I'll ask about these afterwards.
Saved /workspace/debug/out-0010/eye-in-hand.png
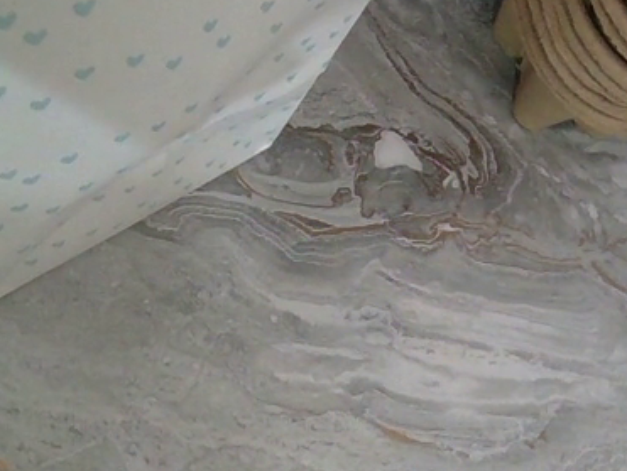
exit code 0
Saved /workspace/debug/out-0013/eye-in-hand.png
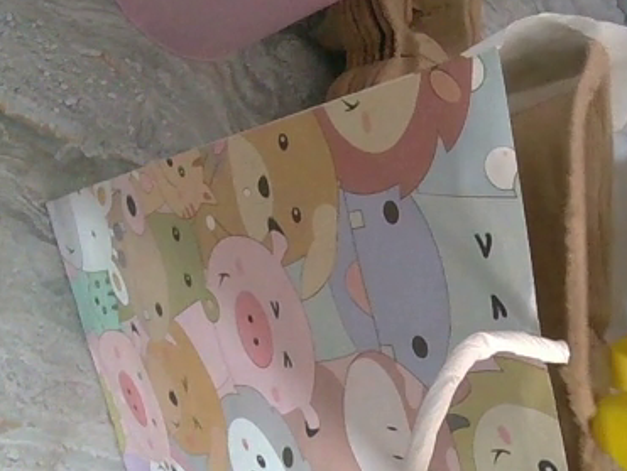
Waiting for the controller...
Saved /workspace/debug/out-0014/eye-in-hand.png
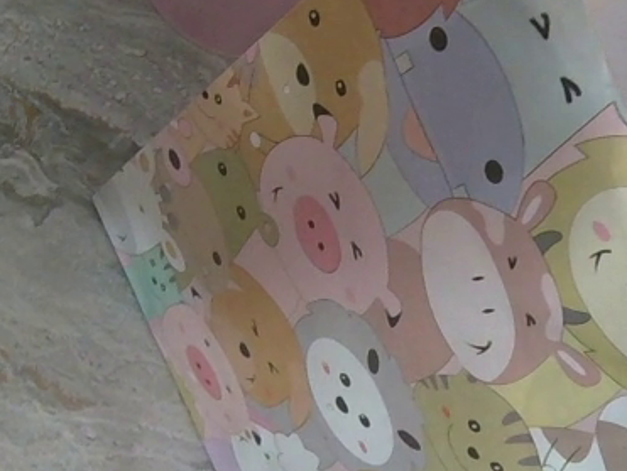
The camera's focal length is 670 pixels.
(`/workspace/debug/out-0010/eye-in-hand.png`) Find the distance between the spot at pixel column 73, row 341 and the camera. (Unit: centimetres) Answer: Approximately 20.2 cm.
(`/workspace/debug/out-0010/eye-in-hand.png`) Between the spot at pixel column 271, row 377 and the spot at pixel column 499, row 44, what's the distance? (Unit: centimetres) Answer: Approximately 20.1 cm.
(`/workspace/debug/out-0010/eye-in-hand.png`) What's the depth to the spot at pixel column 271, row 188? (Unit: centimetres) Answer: Approximately 24.5 cm.
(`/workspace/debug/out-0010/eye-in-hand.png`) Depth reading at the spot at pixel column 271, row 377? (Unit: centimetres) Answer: Approximately 21.8 cm.
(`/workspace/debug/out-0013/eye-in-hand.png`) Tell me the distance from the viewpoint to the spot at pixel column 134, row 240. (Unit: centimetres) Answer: Approximately 27.8 cm.
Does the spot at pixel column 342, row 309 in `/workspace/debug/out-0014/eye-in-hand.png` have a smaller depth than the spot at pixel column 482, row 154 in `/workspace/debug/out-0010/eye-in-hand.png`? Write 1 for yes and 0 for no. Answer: 1
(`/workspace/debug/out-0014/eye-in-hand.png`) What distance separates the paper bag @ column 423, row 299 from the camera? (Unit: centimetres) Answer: Approximately 19.7 cm.
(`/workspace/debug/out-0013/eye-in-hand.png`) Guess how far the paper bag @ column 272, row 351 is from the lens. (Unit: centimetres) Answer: Approximately 21.9 cm.
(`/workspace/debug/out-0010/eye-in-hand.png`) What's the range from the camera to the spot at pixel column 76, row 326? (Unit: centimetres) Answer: Approximately 20.4 cm.
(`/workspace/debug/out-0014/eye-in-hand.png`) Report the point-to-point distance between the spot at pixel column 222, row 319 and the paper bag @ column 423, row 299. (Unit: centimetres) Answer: Approximately 12.0 cm.
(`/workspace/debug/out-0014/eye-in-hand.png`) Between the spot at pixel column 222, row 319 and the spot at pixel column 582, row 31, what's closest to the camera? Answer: The spot at pixel column 582, row 31.
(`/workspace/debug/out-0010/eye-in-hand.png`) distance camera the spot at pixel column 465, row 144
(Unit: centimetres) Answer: Approximately 28.7 cm.
